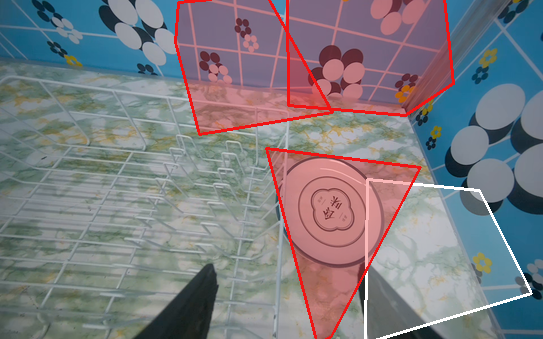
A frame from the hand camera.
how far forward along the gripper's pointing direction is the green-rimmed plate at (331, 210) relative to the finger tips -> 19.5 cm.
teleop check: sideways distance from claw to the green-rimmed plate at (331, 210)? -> 8.0 cm to the right.
